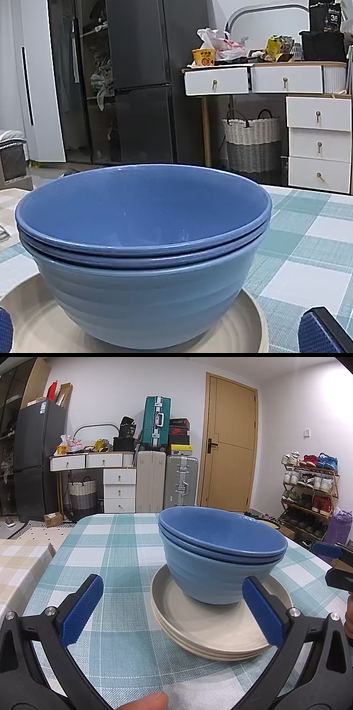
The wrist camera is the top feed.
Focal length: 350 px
Prompt: Need depth of pixel (229,23) from the camera.
[a] 4.90 m
[b] 2.47 m
Response: b

Prompt: Checking: how far is pixel (190,119) from my camera right now?
[a] 4.43 m
[b] 2.48 m
[c] 14.16 m
[d] 7.92 m
Response: b

Prompt: Depth reading at the bowls seen at (145,262)?
[a] 0.38 m
[b] 0.17 m
Response: b

Prompt: Which one is deeper in the image, pixel (303,27) or pixel (218,13)?
[a] pixel (218,13)
[b] pixel (303,27)
Response: a

Prompt: The bowls seen at (145,262) and pixel (218,38): distance?
[a] 2.30 m
[b] 3.84 m
Response: a

Prompt: Estimate the camera's range to pixel (218,38).
[a] 2.23 m
[b] 1.05 m
[c] 1.53 m
Response: a

